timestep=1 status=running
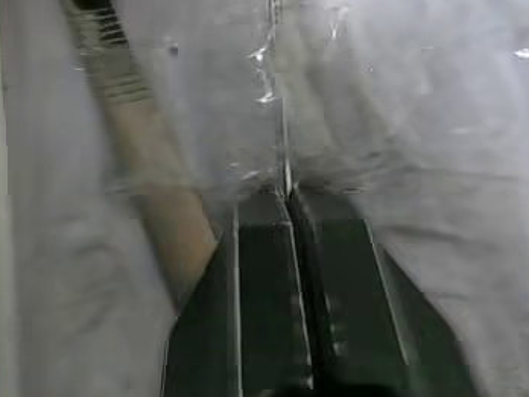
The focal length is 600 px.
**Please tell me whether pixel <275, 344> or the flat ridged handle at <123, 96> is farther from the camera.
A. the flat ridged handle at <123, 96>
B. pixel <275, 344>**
A

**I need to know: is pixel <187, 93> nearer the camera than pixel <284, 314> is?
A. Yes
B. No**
B

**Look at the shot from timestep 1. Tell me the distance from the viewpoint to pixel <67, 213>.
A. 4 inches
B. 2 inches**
A

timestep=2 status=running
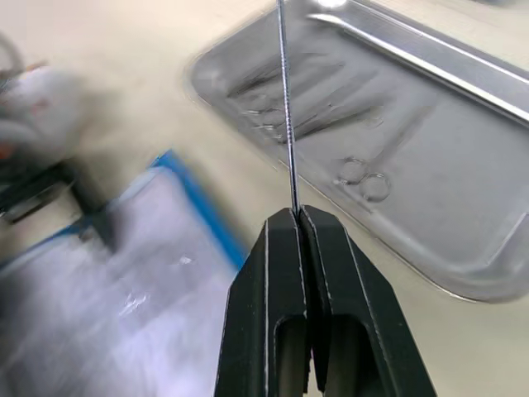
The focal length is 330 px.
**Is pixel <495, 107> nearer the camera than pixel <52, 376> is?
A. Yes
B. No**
B

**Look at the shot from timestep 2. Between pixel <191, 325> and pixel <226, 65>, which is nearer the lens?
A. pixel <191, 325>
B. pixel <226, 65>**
A

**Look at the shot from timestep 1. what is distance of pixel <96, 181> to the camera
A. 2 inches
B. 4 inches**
B

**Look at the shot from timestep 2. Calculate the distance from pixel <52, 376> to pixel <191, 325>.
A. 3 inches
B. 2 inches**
A

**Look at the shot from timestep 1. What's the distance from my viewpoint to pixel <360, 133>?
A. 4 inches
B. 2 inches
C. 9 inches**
A

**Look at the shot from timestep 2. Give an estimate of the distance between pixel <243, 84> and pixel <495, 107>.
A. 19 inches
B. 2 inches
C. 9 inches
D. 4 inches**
C

